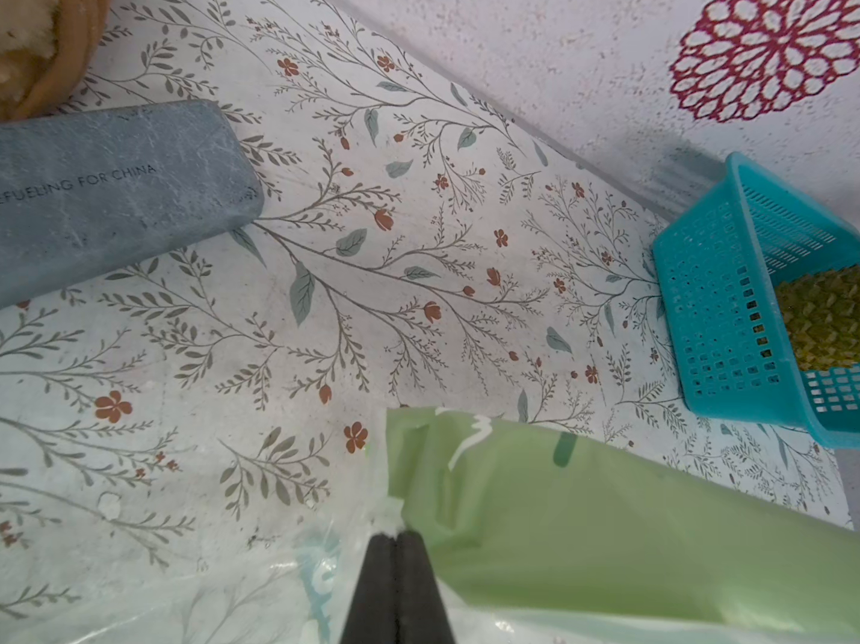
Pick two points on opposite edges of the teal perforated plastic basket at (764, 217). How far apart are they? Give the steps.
True span ≈ 23.8 cm
Edge pixels: (721, 181), (824, 445)
Span in the image = √((824 − 721)² + (445 − 181)²) = 283 px
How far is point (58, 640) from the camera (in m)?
0.170
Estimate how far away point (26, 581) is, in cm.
17.0
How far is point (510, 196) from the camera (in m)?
0.378
